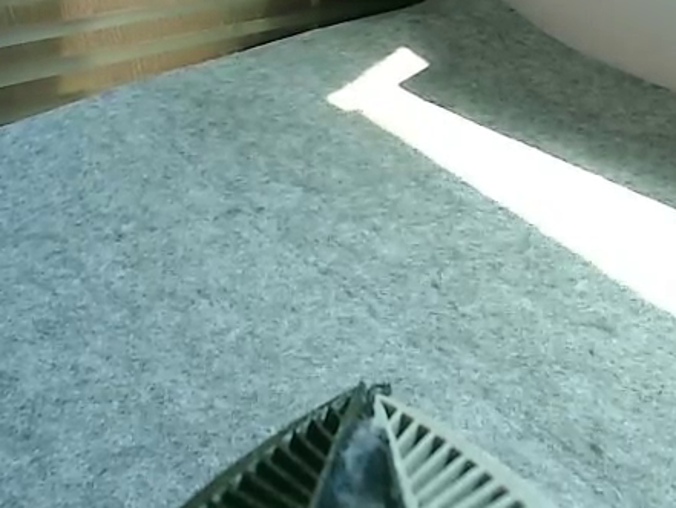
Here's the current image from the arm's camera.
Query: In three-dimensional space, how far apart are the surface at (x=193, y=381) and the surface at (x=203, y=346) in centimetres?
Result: About 1.8 centimetres.
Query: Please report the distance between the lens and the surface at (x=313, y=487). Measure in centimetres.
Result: About 10.7 centimetres.
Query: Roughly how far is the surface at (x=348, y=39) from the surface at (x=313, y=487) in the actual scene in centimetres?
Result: About 43.7 centimetres.
